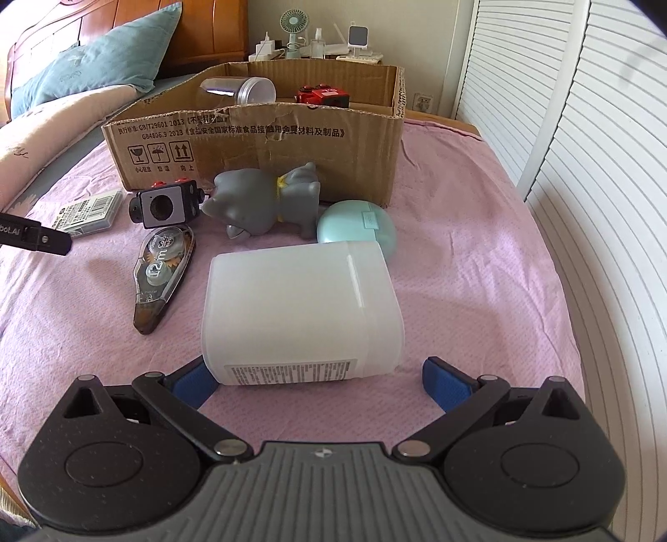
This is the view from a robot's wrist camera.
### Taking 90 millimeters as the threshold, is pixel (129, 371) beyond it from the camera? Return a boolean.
True

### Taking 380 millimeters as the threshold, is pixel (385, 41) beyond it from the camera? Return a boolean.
True

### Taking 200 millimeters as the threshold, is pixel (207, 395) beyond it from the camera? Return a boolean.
False

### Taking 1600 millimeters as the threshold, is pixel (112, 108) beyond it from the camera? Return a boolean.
False

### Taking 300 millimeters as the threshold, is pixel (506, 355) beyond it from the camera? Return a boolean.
False

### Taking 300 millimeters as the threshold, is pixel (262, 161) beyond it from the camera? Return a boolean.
False

